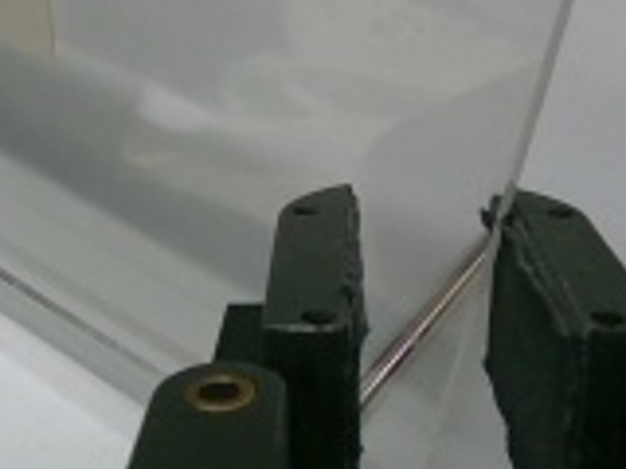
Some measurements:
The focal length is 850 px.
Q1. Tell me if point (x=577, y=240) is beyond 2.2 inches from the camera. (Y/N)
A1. Y

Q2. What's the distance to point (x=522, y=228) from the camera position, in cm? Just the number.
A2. 10.1

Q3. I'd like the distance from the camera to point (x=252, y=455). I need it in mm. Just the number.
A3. 65

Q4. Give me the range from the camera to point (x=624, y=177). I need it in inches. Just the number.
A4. 7.0

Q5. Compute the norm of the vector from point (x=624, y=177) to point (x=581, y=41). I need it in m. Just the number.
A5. 0.041

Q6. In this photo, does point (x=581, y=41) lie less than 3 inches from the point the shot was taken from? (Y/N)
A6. N

